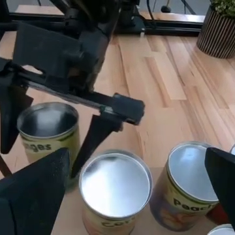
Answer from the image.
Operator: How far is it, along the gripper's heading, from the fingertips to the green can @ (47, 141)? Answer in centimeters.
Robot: 10.1
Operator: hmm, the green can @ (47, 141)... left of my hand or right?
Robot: left
